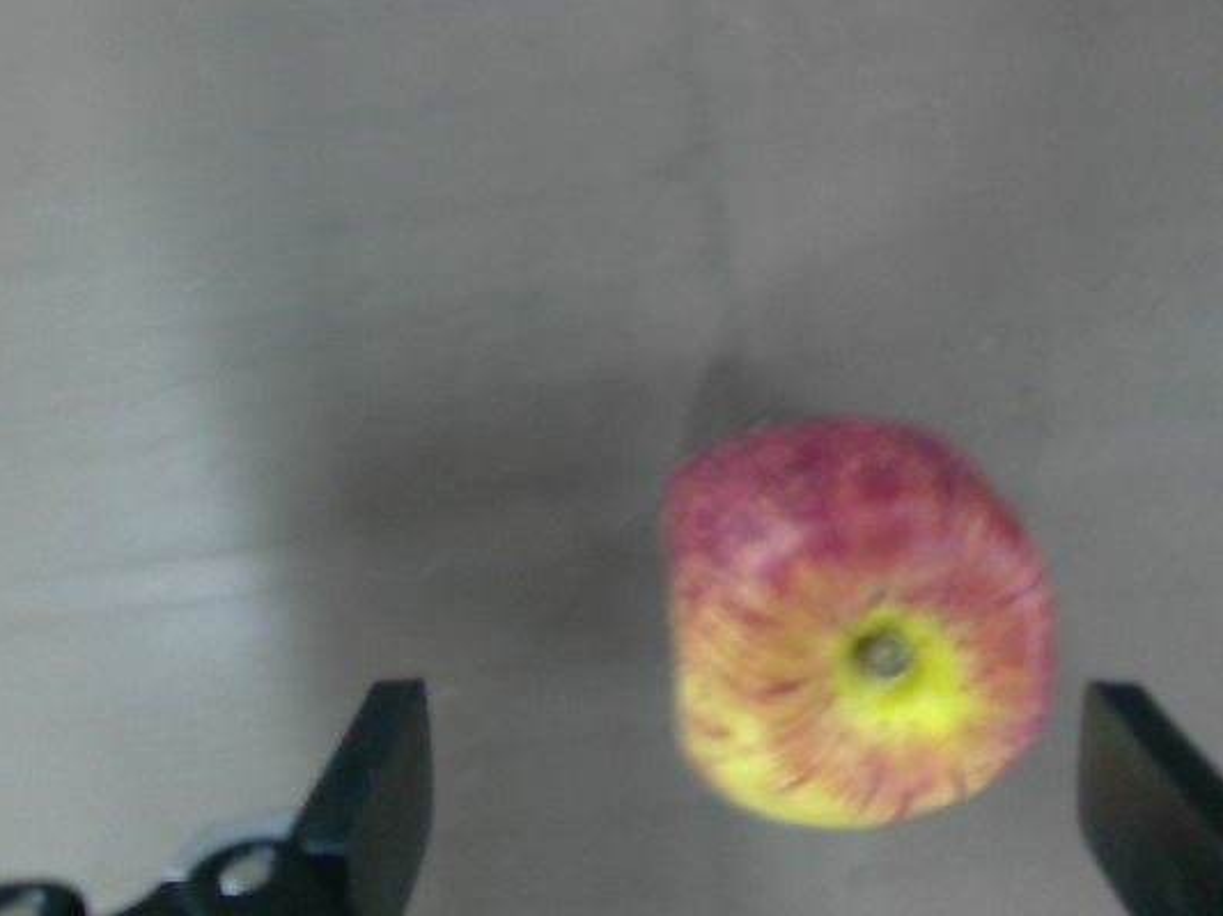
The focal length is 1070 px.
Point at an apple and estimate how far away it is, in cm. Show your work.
Location: (863, 618)
Endpoints: (847, 418), (877, 823)
Size in pixels = √((877 - 847)² + (823 - 418)²) = 406 px
Physical size ≈ 6.3 cm
Distance from the camera = focal length · physical size / size in pixels = 1070 · 6.3 / 406 = 16.6 cm
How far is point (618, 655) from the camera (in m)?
0.23
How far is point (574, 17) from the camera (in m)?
0.20
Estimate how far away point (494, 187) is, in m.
0.21
